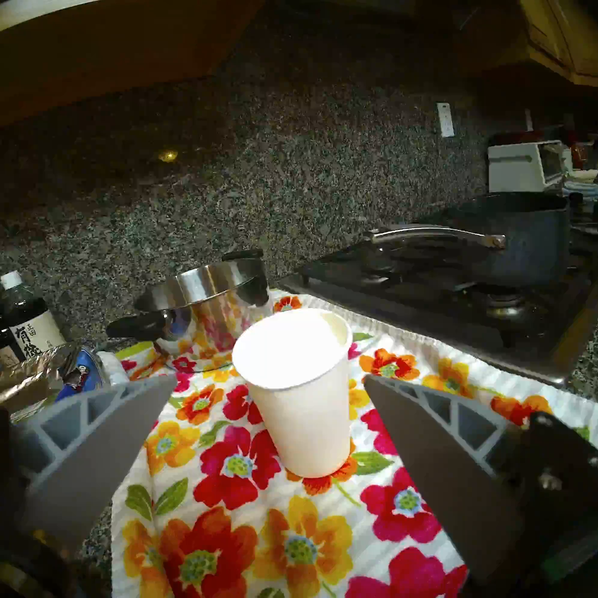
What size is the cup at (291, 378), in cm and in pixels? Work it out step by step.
Real span ≈ 12.3 cm
Opposite edges: (289, 469), (293, 310)
Span in pixels = √((293 − 289)² + (469 − 310)²) = 159 px
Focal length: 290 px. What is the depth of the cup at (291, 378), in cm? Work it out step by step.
Depth = focal length × real span ÷ span in pixels = 290 × 12.3 ÷ 159 = 22.4 cm
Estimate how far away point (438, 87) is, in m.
0.812
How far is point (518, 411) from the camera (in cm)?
18.7
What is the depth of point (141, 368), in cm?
43.7
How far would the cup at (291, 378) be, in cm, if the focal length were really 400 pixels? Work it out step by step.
Depth = focal length × real span ÷ span in pixels = 400 × 12.3 ÷ 159 = 30.9 cm
